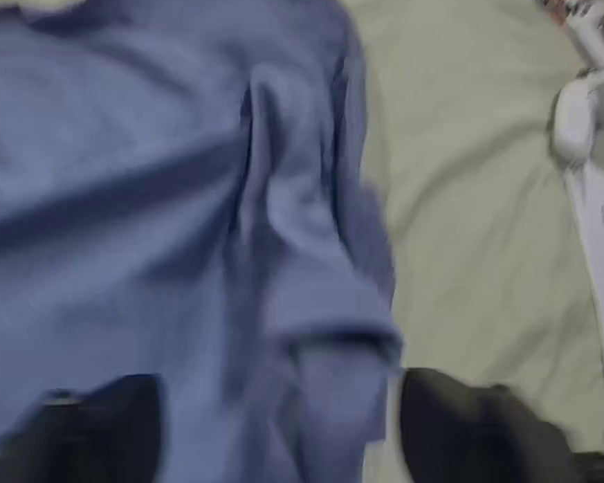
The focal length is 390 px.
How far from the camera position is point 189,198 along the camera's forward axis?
18.2 cm

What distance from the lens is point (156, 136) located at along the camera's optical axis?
19.5 centimetres

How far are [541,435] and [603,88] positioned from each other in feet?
1.05

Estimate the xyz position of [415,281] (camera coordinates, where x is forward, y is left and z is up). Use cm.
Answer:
(18.5, -5.5, -2.0)

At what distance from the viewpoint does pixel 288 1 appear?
0.27 metres

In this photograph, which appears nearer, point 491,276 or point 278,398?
point 278,398

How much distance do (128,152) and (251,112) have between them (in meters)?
0.07

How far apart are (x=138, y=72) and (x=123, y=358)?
17.2 centimetres

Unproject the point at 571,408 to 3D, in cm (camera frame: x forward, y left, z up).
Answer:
(16.5, -14.1, -9.1)

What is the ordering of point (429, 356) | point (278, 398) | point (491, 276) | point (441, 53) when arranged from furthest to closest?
point (441, 53), point (491, 276), point (429, 356), point (278, 398)

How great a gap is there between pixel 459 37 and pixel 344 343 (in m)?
0.28

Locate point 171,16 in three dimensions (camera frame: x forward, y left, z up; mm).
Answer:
(243, 94, 162)

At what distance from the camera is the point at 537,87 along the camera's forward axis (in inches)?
11.15

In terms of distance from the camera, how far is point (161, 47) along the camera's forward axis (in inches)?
9.01

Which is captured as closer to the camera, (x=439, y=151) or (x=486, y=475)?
(x=486, y=475)

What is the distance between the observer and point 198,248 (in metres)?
0.17

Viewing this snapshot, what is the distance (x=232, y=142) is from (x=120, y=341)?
0.362ft

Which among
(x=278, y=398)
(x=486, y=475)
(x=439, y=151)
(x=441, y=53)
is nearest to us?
(x=486, y=475)

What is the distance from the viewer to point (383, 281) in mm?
178

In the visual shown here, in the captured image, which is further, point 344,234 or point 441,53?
point 441,53

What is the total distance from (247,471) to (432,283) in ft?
0.39

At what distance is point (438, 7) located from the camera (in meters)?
0.31

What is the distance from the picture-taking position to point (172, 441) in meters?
0.14
